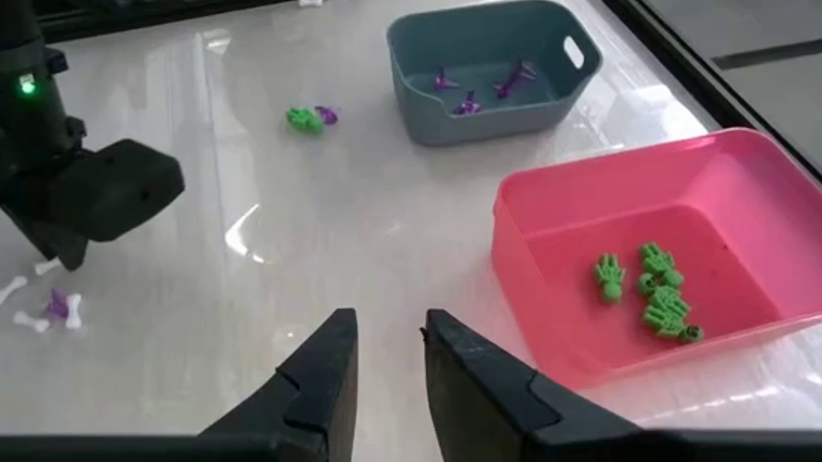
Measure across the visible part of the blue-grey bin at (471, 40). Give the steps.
Physical size ≈ 15.9 cm
Edges: (395, 84), (600, 55)
Size in the image = √((600 - 395)² + (84 - 55)²) = 207 px
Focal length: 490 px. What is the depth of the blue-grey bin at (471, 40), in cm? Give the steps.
Depth = focal length × physical size / size in the image = 490 × 15.9 / 207 = 37.6 cm
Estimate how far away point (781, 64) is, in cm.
170.4
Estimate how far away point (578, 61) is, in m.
0.402
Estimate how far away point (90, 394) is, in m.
0.298
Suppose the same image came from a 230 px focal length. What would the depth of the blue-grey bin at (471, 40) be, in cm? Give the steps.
Depth = focal length × physical size / size in the image = 230 × 15.9 / 207 = 17.7 cm
